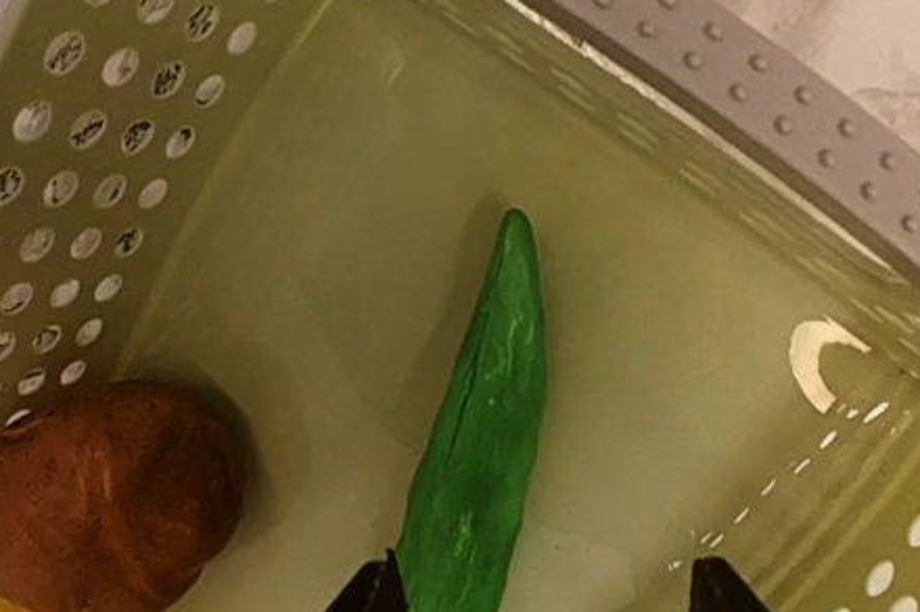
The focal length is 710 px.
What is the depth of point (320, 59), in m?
0.172
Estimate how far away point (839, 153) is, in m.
0.076
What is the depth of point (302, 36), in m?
0.171
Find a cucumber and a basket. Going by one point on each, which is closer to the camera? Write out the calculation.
Cucumber: pixel (471, 483), depth ≈ 14.9 cm
Basket: pixel (304, 44), depth ≈ 17.2 cm
Compare the depths: 14.9 < 17.2
Answer: cucumber
